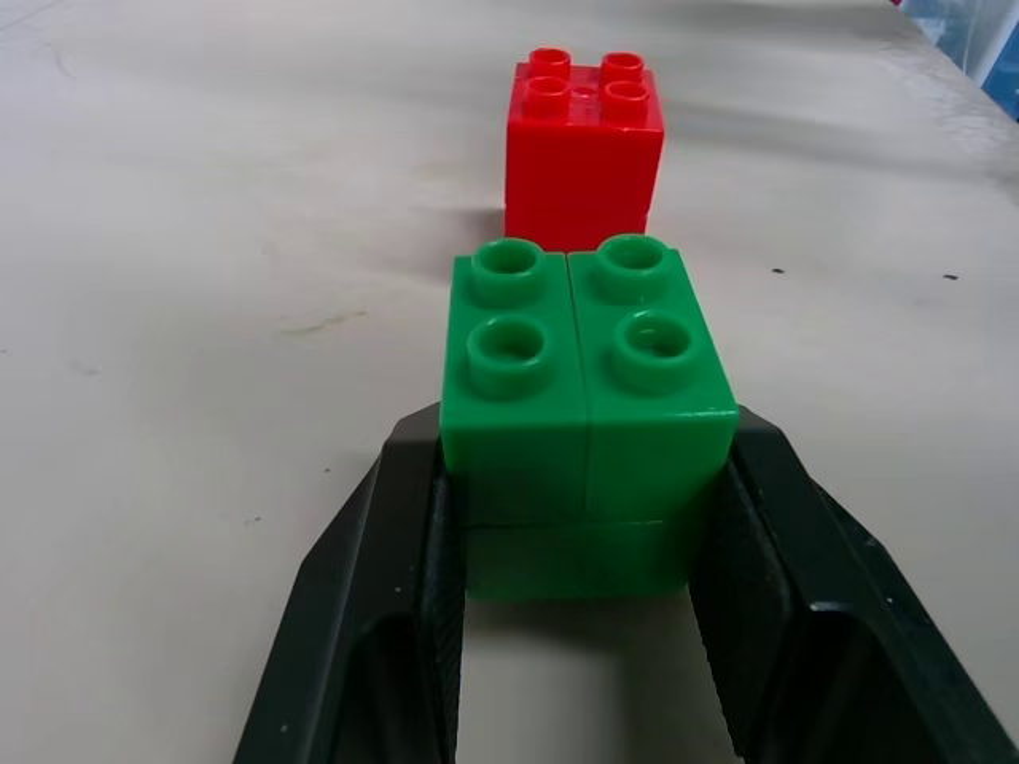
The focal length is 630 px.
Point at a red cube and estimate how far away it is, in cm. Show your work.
Location: (585, 147)
Edges: (505, 146), (659, 156)
Span in the image = √((659 - 505)² + (156 - 146)²) = 154 px
True span ≈ 3.1 cm
Depth = focal length × true span / span in the image = 630 × 3.1 / 154 = 12.7 cm
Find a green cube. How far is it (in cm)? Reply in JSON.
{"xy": [577, 408], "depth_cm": 6.9}
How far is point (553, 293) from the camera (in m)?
0.084
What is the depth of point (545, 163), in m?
0.129
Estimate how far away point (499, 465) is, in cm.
7.2
